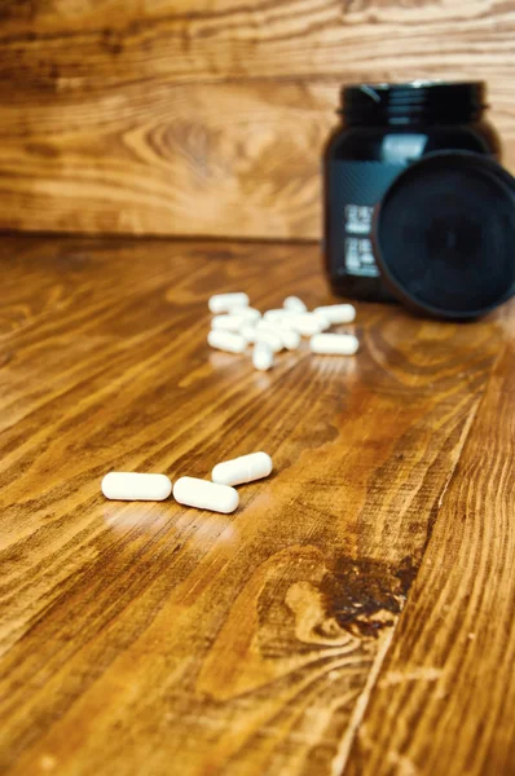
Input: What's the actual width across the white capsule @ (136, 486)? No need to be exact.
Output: It's about 9 mm across.
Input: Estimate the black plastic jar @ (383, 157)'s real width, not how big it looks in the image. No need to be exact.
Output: Looks like 95 mm.
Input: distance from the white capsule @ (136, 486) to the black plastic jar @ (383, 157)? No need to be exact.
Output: It's about 224 mm.
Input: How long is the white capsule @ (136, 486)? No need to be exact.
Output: It's about 23 mm long.
